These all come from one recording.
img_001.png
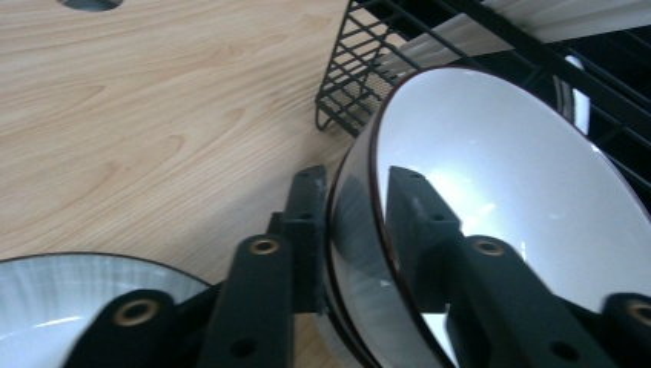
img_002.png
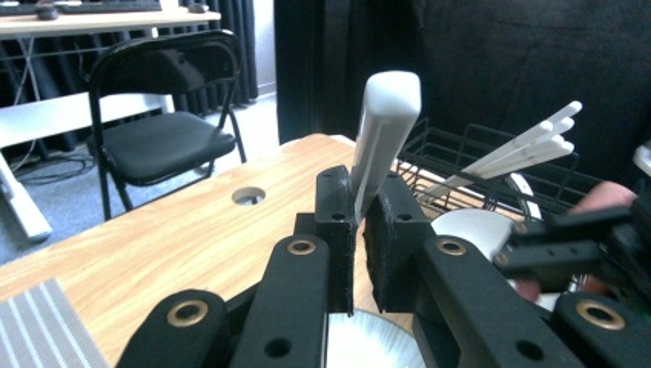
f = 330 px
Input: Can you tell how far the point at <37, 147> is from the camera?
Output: Maybe 1649 millimetres.
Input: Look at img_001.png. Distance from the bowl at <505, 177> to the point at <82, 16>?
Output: About 313 millimetres, straight-line.
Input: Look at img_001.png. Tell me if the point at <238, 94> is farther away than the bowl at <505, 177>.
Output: yes
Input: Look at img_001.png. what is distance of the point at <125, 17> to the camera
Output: Estimated at 266 millimetres.
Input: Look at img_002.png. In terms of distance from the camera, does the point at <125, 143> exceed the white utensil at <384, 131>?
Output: yes
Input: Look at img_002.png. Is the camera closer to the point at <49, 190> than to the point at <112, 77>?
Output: no
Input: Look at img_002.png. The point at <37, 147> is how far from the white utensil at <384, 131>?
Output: It's about 2153 millimetres.
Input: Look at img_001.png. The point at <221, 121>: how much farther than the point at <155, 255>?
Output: 62 millimetres, approximately.
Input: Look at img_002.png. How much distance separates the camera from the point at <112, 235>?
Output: Its depth is about 418 millimetres.
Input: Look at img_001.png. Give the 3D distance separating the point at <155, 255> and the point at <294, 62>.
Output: About 199 millimetres, straight-line.
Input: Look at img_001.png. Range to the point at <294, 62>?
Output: The camera is 295 millimetres from the point at <294, 62>.
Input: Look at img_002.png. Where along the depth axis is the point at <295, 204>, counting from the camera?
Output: 488 millimetres, roughly.
